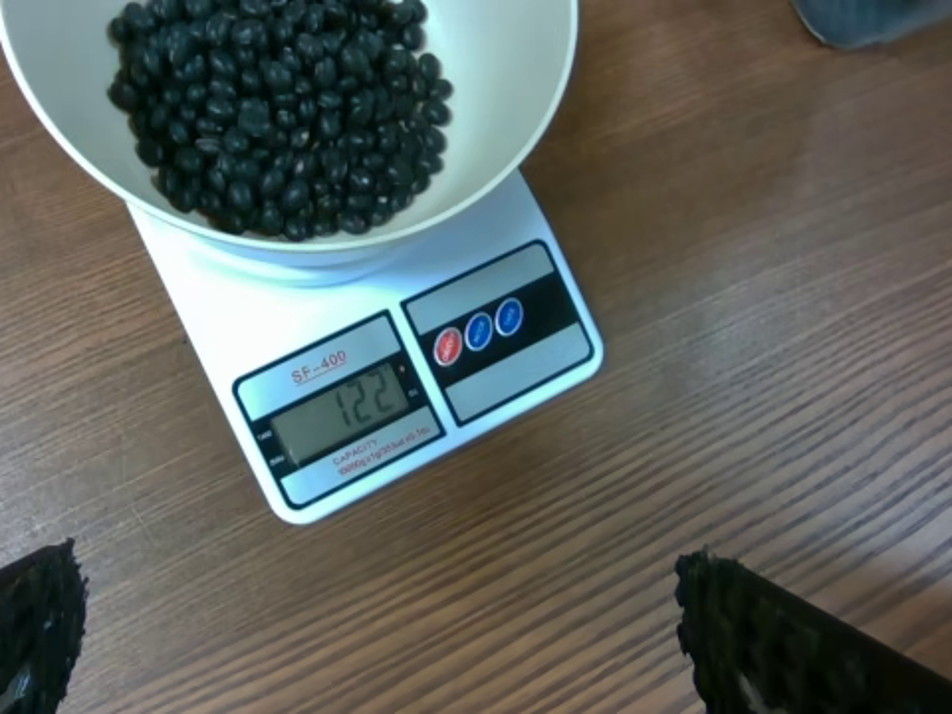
**Question:** In this wrist-cam shot, is the display at x=365, y=399 right of the fingers?
**Answer:** no

**Question:** Does the end effector need a leftward or rightward shift to align with the bean-filled bowl at x=300, y=125?
**Answer:** left

**Question:** How far ahead along the tool axis is the display at x=365, y=399 from the TCP? (Unit: centimetres) Number only.
**Answer:** 15.2

**Question:** How much up-down offset separates the bean-filled bowl at x=300, y=125 from the TCP's approach line in the tool frame? (Unit: centimetres) Number only. Positive means up.
**Answer:** 4.5

**Question:** What's the approach distance from the fingertips to the bean-filled bowl at x=300, y=125? (Unit: centimetres) Number only.
**Answer:** 17.9

